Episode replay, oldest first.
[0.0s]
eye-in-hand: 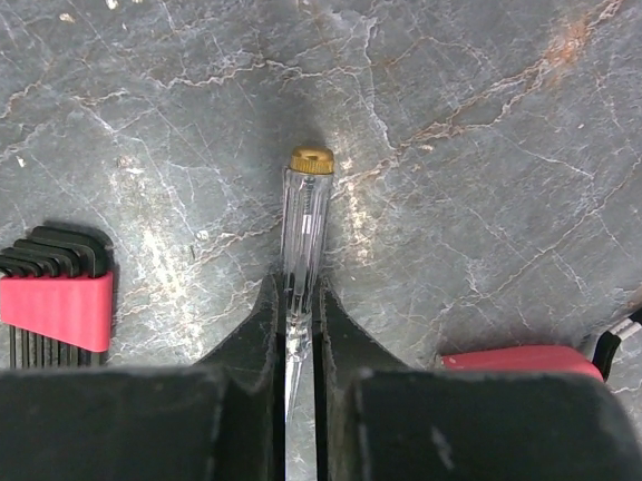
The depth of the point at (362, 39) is 0.13 metres.
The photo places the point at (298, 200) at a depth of 0.14 metres.
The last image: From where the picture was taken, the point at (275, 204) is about 0.14 metres away.
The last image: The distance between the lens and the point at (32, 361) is 0.15 metres.
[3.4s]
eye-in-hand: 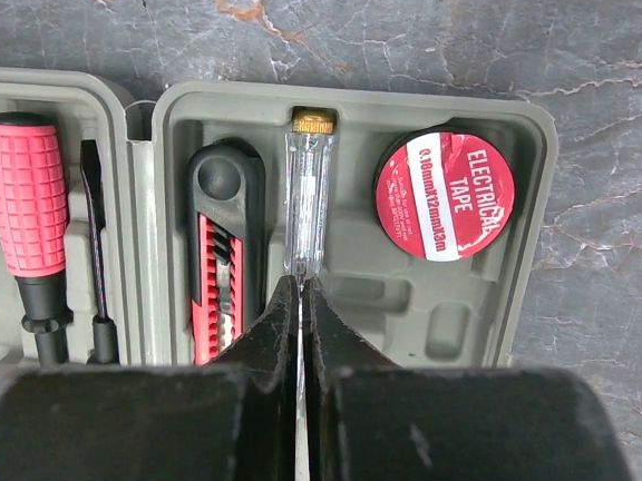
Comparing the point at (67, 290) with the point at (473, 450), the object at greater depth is the point at (67, 290).
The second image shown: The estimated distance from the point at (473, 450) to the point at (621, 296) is 0.17 metres.
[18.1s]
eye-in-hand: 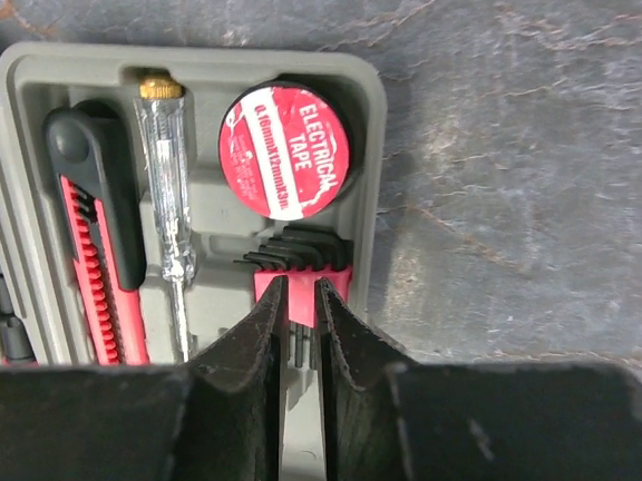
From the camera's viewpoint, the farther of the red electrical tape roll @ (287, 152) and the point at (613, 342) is the point at (613, 342).
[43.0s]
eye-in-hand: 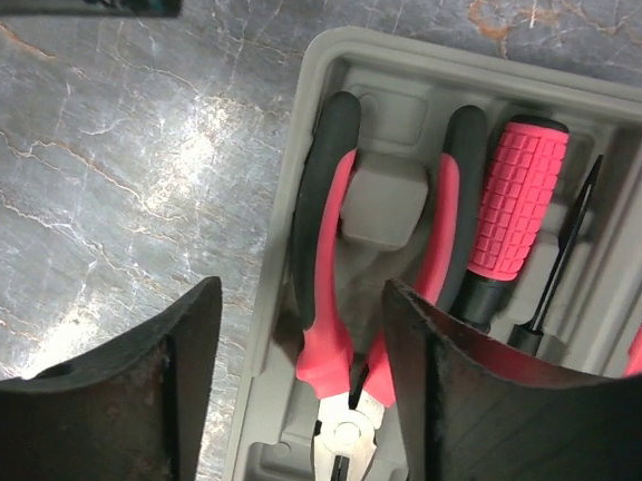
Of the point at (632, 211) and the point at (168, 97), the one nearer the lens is the point at (632, 211).
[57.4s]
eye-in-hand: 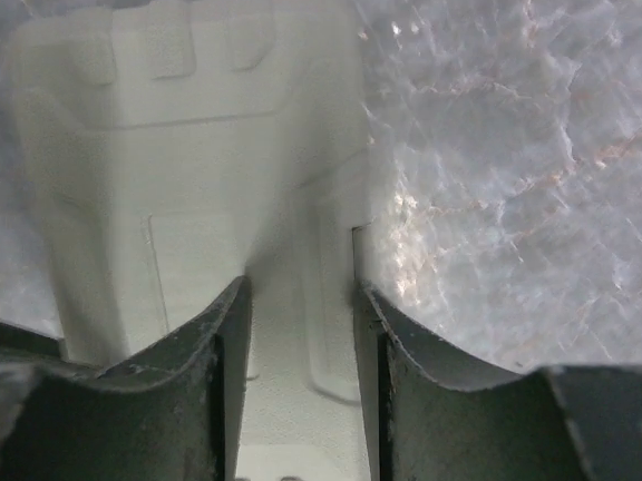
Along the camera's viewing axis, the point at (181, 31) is 0.13 metres out.
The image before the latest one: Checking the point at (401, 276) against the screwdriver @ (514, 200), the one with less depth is the screwdriver @ (514, 200).
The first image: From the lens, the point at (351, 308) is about 0.16 metres away.
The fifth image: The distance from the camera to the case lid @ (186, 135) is 0.14 metres.
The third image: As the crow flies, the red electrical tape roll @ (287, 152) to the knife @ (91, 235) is 0.08 metres.
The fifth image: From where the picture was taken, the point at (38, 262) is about 0.20 metres away.
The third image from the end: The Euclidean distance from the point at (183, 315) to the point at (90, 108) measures 0.08 metres.
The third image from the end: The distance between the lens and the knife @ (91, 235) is 0.16 metres.
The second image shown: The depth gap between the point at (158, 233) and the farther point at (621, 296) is 0.02 metres.
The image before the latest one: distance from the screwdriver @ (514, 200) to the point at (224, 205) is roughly 0.11 metres
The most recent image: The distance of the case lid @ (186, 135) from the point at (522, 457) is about 0.13 metres.
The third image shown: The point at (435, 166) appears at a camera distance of 0.15 metres.
